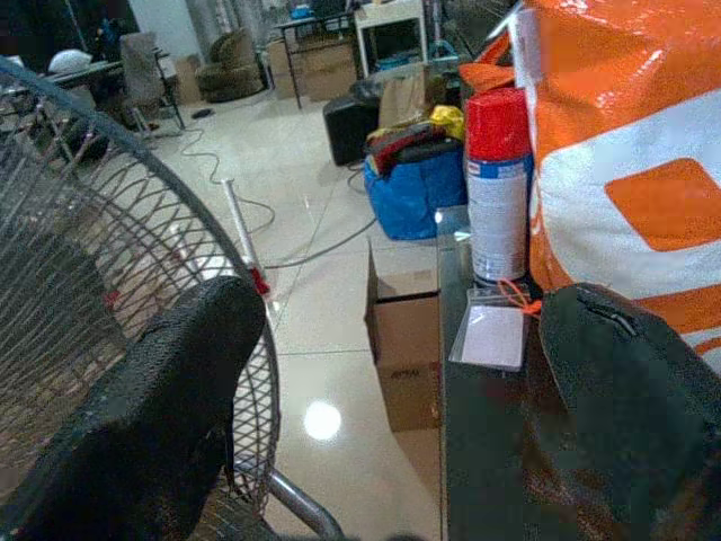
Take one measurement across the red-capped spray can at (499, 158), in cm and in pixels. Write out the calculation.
Real size ≈ 19.7 cm
Opposite edges: (498, 89), (501, 277)
Size in the image = √((501 − 498)² + (277 − 89)²) = 188 px
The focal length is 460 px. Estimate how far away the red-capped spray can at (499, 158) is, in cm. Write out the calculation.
Depth = focal length × real size ÷ size in the image = 460 × 19.7 ÷ 188 = 48.2 cm
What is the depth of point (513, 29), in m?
0.32
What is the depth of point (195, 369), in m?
0.07
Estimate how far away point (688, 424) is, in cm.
6.0
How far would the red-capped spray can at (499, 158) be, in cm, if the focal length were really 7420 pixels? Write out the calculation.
Depth = focal length × real size ÷ size in the image = 7420 × 19.7 ÷ 188 = 777.5 cm
